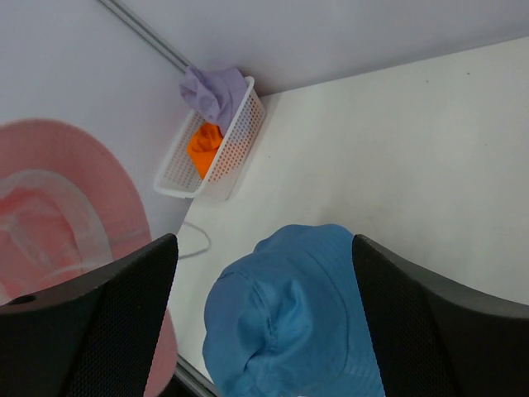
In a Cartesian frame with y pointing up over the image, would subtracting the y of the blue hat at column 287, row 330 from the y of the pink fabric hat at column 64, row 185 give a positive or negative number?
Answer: positive
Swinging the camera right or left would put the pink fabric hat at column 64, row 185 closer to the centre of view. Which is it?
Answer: left
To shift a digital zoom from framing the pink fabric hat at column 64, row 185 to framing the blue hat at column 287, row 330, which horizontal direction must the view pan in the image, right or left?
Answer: right
